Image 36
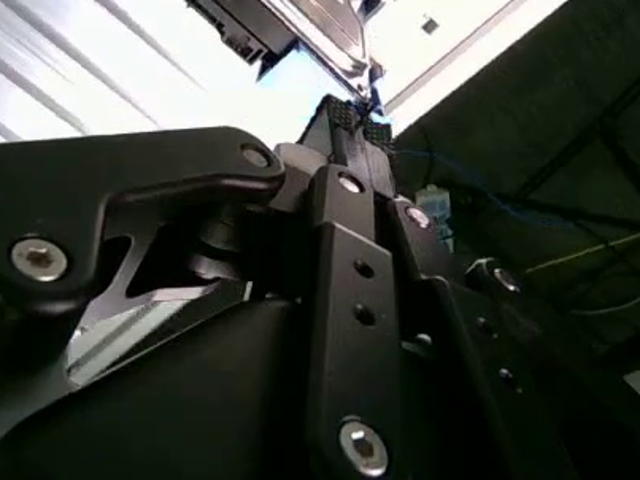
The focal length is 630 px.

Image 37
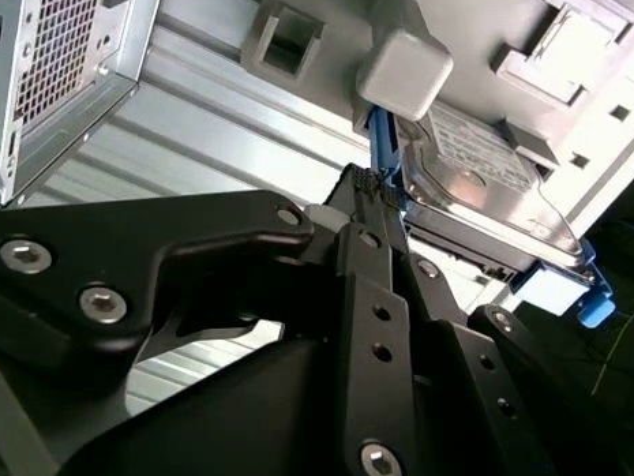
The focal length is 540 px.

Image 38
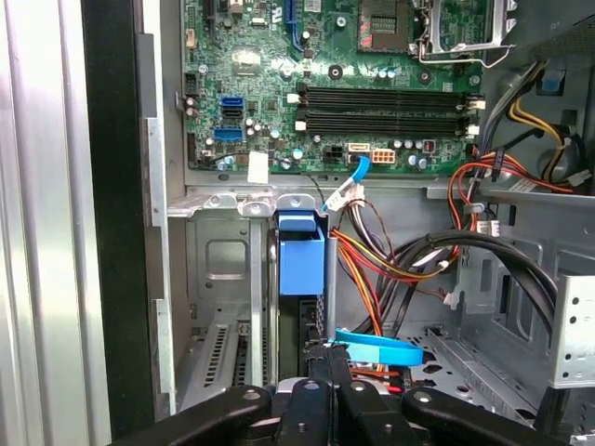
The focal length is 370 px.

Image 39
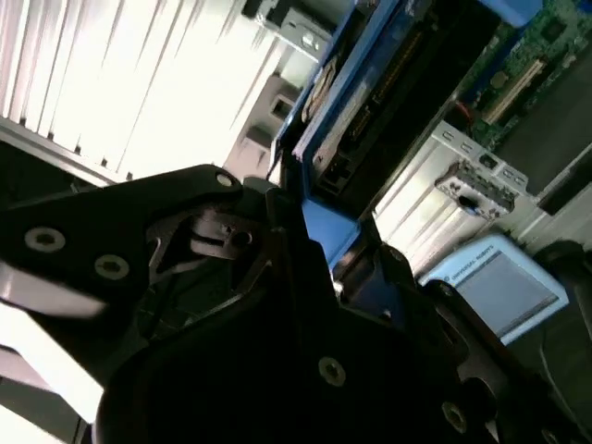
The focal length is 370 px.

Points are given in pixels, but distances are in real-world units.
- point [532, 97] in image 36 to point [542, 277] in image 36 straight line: 0.46 m.
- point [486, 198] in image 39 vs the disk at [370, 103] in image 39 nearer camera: The disk at [370, 103] in image 39.
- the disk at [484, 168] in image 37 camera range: 0.27 m.
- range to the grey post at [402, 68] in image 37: 0.20 m.
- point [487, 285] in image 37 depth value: 0.43 m.
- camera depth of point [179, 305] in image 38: 0.28 m.
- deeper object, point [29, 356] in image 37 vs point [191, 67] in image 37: Point [191, 67] in image 37.
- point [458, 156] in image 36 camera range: 1.32 m.
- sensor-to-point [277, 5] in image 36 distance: 0.19 m.
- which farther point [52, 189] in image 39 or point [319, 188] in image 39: Point [52, 189] in image 39.
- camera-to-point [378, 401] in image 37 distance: 0.07 m.
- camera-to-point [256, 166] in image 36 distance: 0.11 m.
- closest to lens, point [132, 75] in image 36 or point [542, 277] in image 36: Point [132, 75] in image 36.
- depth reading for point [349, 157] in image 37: 0.38 m.
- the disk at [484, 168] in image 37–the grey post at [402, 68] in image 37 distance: 0.09 m.
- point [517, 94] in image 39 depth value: 0.46 m.
